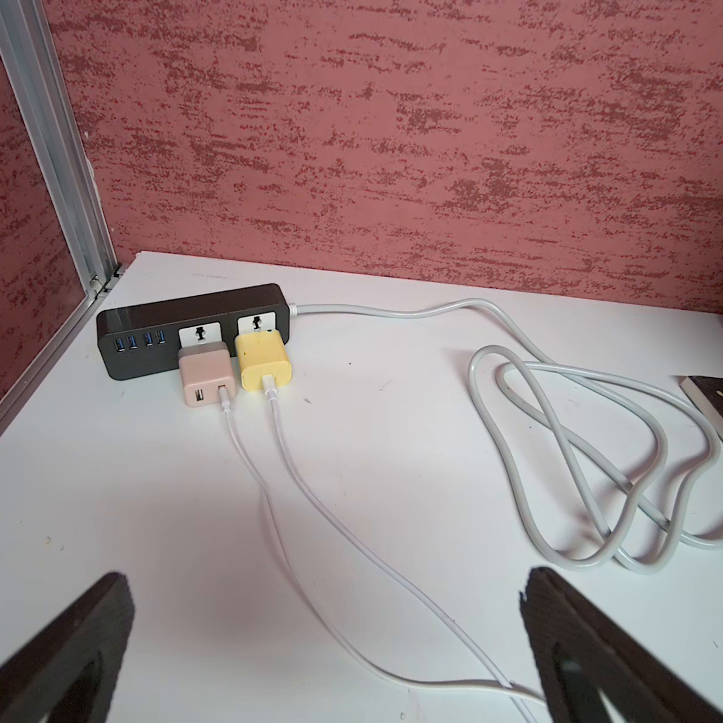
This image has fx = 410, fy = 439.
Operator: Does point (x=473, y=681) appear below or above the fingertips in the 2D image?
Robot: Below
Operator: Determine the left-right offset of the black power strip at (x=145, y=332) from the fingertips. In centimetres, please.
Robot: 14.6 cm left
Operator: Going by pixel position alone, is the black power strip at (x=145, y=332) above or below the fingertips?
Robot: Above
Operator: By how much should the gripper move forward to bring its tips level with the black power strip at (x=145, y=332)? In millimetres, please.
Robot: About 238 mm
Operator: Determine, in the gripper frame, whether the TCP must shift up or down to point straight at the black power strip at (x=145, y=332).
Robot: Down
